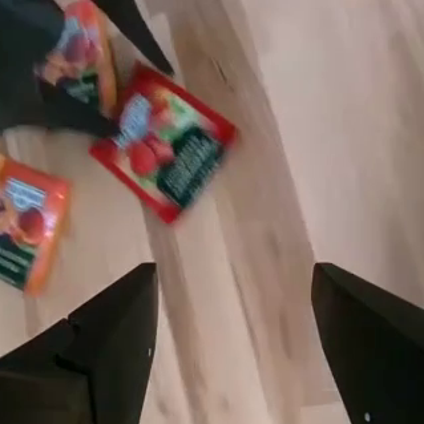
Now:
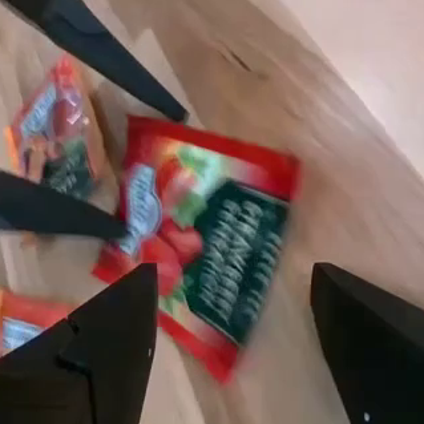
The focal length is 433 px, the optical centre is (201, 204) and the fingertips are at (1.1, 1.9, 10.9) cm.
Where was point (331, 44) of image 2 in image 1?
[275, 91]
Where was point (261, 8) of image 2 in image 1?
[242, 45]
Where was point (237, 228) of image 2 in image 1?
[196, 152]
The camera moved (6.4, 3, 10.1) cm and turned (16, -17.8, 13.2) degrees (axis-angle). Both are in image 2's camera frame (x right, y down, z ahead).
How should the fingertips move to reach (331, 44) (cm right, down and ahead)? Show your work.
In image 1: (275, 91)
Lens distortion: small
Without the rotation = (275, 91) rotated by (-16, 17.8, -13.2) degrees = (403, 179)
Shift in y = 179 - 44 = 135 px
Pixels from centre = 179 - 204 = -25 px
Depth = (focal length × move down - pixels from centre × move ahead) / shift = (433 × 3 - (-25) × 10.1) / 135 = (1299 - (-252.5)) / 135 = 1551.5 / 135 = 11.5 cm
Right of the camera = (x - centre x) × depth / focal length = (331 - 201) × 11.5 / 433 = 3.5 cm
Down from the camera = (y - centre y) × depth / focal length = (44 - 204) × 11.5 / 433 = -4.2 cm
Offset = (right, down, depth) - fingertips = (3.5, -4.2, 11.5) - (1.1, 1.9, 10.9) = (2.4, -6.1, 0.6) cm
Between the fingers? no
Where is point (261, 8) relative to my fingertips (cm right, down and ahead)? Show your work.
In image 1: (242, 45)
Lens distortion: small
Without the rotation = (242, 45) rotated by (-16, 17.8, -13.2) degrees = (354, 146)
Shift in y = 146 - 8 = 138 px
Pixels from centre = 146 - 204 = -58 px
Depth = (focal length × move down - pixels from centre × move ahead) / shift = (433 × 3 - (-58) × 10.1) / 138 = (1299 - (-585.8)) / 138 = 1884.8 / 138 = 13.7 cm
Right of the camera = (x - centre x) × depth / focal length = (261 - 201) × 13.7 / 433 = 1.9 cm
Down from the camera = (y - centre y) × depth / focal length = (8 - 204) × 13.7 / 433 = -6.2 cm
Offset = (right, down, depth) - fingertips = (1.9, -6.2, 13.7) - (1.1, 1.9, 10.9) = (0.8, -8.1, 2.8) cm
Between the fingers? no
